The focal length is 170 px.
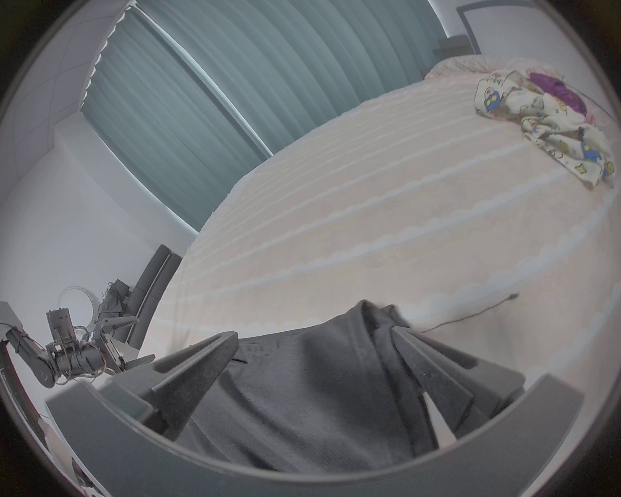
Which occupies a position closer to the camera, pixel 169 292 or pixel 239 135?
pixel 169 292

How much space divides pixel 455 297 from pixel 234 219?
588mm

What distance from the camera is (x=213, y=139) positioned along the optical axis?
46.90 inches

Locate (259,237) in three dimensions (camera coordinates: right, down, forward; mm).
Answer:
(-103, -25, 334)

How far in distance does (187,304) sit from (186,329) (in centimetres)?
8.8

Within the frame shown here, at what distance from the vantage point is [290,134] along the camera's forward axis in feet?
3.896

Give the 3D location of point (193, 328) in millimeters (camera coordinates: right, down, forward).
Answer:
(-232, 157, 272)

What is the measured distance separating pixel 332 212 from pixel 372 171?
0.347 feet

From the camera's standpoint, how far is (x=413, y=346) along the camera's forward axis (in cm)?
6.6

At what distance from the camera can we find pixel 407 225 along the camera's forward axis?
0.525 ft

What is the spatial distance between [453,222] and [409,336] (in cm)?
12.5

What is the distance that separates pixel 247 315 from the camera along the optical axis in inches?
8.29

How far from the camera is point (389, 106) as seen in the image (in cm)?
46.2

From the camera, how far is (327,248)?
20.7cm

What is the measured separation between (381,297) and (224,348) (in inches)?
4.78

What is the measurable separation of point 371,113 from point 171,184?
2.066 meters

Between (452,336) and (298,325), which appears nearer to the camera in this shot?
(452,336)

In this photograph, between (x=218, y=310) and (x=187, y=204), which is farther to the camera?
(x=187, y=204)

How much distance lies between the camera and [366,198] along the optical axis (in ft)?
0.731

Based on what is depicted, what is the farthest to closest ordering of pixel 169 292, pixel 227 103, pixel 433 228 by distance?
pixel 227 103 > pixel 169 292 > pixel 433 228

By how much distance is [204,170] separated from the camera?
4.624ft

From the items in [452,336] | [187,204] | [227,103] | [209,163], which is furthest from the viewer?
[187,204]

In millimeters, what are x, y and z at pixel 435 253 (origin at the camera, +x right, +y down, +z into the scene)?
(110, 4, 126)
